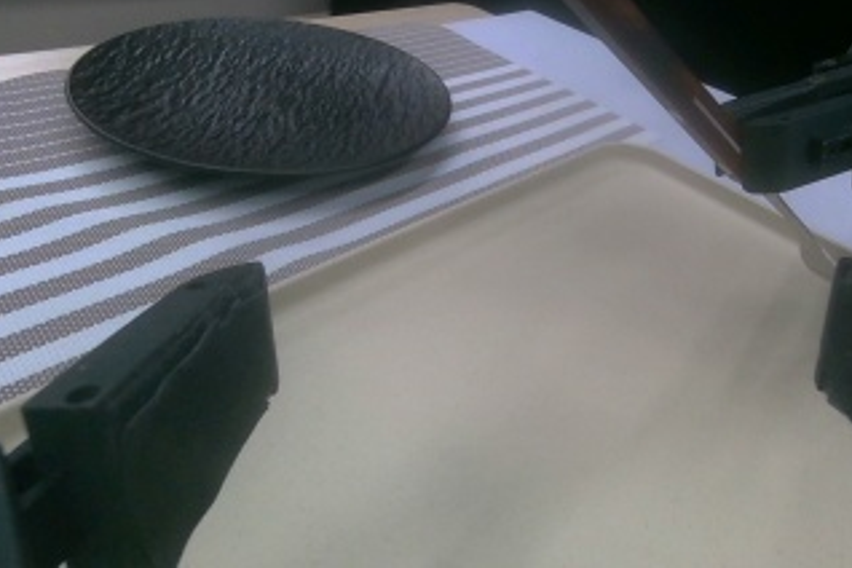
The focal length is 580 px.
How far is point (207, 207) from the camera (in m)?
0.28
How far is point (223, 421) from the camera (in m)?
0.08
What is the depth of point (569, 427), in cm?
21.2
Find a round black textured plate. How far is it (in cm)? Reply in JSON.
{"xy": [245, 95], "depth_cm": 35.6}
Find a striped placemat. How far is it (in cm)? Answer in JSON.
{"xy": [68, 229], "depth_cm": 24.8}
